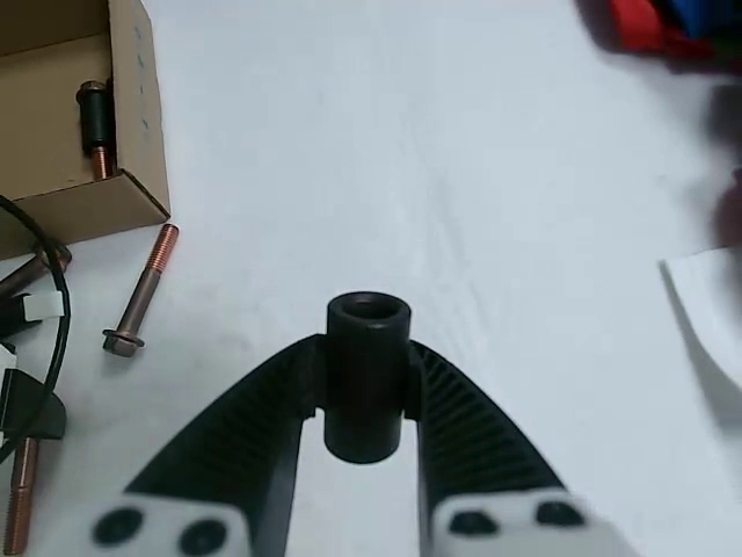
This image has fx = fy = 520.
the held sleeve measured width = 21 mm
real length of the held sleeve = 44 mm
the held sleeve distance from viewpoint = 128 mm
the edge bolt camera range = 248 mm
